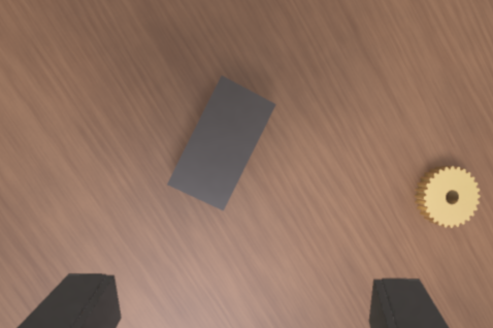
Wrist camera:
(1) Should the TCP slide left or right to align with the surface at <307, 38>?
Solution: Right
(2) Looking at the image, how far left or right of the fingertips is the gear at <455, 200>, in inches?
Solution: Right by 4.0 inches
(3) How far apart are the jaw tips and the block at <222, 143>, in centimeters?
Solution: About 10.4 centimeters
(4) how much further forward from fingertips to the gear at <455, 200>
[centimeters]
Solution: About 12.6 centimeters
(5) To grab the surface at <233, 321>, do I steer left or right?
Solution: Left
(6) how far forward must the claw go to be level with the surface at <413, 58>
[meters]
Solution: About 0.155 meters
